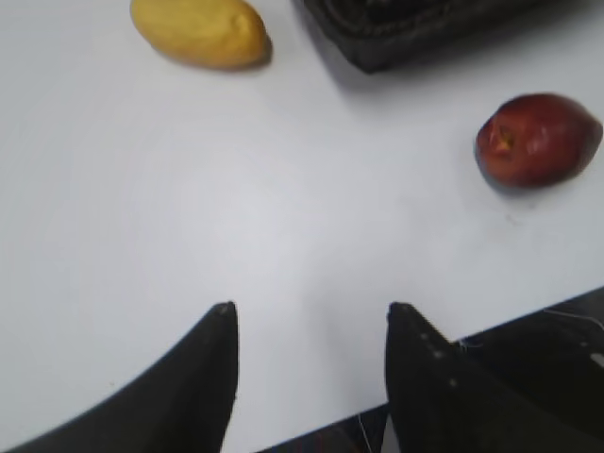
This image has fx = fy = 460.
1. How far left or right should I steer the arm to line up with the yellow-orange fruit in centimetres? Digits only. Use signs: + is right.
-9
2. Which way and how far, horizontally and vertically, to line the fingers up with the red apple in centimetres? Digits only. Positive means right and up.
(16, 0)
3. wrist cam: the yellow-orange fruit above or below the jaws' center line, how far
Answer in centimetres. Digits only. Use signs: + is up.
7
